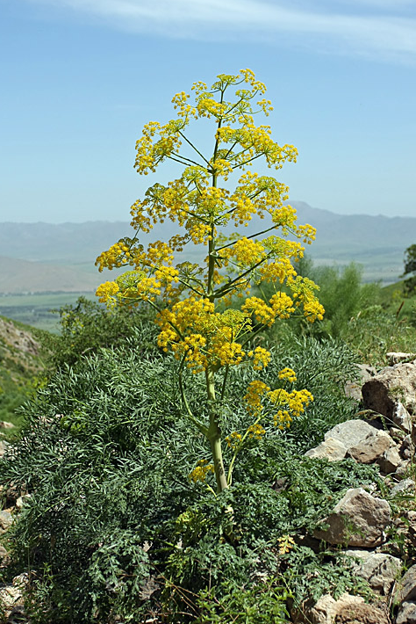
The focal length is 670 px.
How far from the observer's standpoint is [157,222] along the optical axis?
4304mm

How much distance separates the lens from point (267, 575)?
3.98 m

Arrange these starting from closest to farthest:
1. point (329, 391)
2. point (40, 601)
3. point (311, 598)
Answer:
point (311, 598) < point (40, 601) < point (329, 391)

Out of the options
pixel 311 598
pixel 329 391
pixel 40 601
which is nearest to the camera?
pixel 311 598

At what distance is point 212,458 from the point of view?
4.38m

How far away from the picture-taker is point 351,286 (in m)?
10.3

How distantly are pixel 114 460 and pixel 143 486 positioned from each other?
79cm

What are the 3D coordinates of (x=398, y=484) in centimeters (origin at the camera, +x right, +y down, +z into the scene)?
(127, 115, 444)

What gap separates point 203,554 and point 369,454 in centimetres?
163

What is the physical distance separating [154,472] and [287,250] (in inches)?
65.1

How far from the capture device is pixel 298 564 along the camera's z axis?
3842mm

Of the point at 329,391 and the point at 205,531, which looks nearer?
the point at 205,531

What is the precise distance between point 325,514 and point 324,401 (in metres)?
1.51

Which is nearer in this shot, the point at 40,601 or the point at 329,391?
the point at 40,601

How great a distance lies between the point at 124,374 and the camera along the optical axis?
535cm

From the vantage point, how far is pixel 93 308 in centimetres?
1059

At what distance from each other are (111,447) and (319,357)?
1.92 m

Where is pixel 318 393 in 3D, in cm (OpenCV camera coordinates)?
(90, 67, 549)

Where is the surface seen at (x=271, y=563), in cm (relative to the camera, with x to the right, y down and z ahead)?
(36, 141, 374)

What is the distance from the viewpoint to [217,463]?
164 inches

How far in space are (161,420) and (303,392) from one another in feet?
4.46

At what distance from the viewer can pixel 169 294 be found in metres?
4.12

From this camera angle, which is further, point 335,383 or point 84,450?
point 335,383
